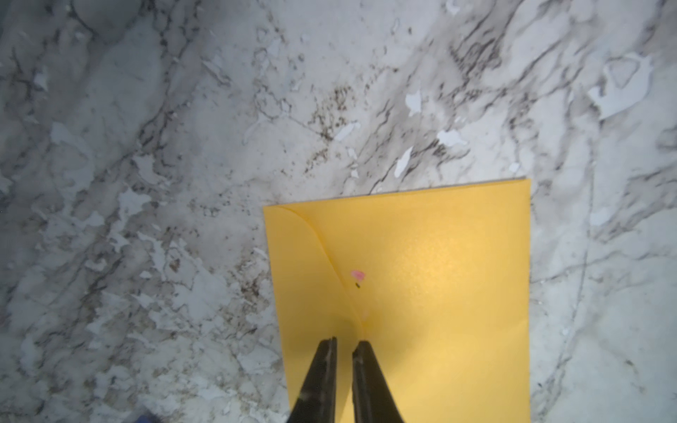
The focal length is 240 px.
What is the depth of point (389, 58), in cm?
9.0
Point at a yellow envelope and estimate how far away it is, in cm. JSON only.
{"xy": [421, 293], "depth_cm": 9.8}
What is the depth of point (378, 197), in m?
0.095
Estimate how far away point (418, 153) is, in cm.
9.4
